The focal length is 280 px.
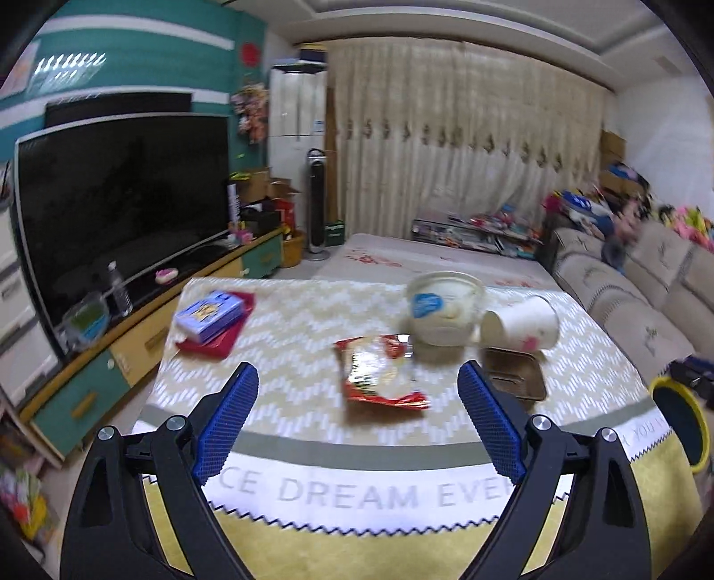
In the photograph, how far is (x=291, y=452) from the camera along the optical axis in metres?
0.18

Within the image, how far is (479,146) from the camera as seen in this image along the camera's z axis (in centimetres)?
219.9

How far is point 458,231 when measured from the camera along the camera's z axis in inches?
93.94

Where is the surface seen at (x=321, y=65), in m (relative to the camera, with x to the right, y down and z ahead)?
(-0.294, -2.067, 1.824)

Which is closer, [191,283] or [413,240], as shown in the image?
[191,283]

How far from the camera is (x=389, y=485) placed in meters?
0.16

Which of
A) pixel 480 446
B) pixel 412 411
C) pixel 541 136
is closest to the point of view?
pixel 480 446

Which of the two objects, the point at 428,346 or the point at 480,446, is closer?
the point at 480,446

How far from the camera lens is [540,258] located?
6.953ft

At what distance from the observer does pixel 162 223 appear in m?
1.23

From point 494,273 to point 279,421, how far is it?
1965mm

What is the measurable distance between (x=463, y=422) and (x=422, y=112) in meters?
2.78

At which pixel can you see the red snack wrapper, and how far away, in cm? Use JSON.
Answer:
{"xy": [379, 375], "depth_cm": 24.1}

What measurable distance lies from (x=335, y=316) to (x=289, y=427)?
15.5 centimetres

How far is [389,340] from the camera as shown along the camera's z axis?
0.925 ft

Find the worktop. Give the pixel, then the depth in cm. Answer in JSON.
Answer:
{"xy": [284, 321], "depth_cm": 32.3}

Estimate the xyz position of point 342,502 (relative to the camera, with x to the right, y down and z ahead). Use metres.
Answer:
(-0.008, 0.141, 0.147)

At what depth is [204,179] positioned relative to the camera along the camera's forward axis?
4.729ft

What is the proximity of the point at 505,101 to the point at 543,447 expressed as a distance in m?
2.98
